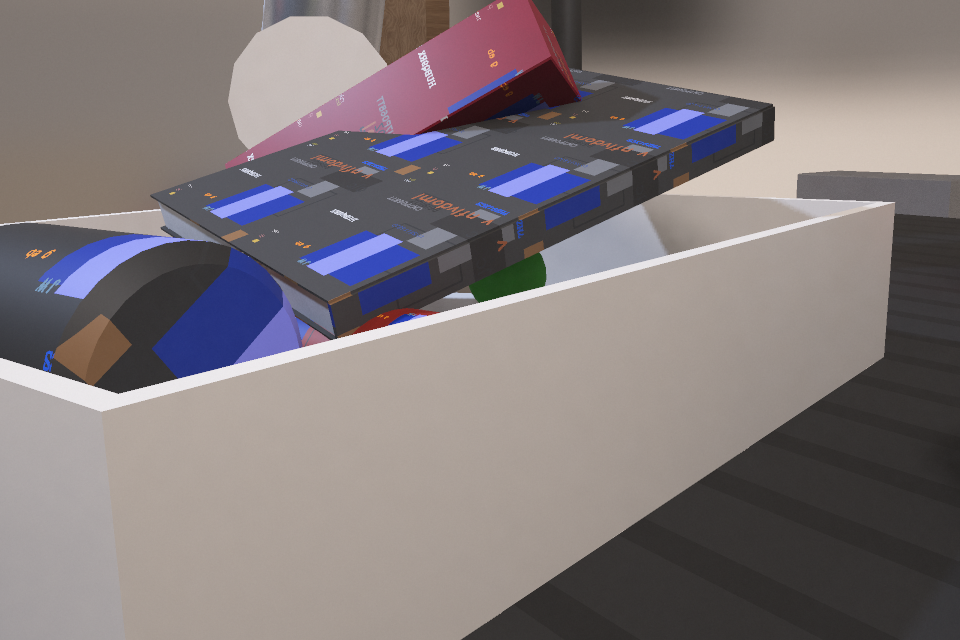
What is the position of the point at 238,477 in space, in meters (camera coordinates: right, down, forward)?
(-0.041, 0.027, 0.160)

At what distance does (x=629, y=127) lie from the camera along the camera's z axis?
1.307 ft

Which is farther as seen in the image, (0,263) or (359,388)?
(0,263)

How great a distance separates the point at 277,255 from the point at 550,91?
164 millimetres

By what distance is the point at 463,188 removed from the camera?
1.184 ft

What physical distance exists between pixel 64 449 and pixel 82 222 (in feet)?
1.055

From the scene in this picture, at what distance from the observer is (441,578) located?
0.680ft

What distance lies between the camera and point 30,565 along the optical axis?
0.165 m

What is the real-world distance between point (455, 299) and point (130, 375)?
0.276 metres

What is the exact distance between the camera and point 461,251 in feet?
1.042

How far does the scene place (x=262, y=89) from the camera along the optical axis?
2.038 feet

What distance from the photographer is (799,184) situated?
3.014 m

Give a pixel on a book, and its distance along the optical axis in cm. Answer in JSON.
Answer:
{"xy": [456, 194], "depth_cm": 35.6}

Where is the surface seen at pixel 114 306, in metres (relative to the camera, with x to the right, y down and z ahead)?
(-0.093, -0.003, 0.238)

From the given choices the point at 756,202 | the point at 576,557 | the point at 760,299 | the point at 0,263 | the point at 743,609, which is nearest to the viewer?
the point at 743,609

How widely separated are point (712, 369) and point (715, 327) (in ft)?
0.045

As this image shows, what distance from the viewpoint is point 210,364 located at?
0.262 m

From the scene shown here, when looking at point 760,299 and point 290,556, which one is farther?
point 760,299
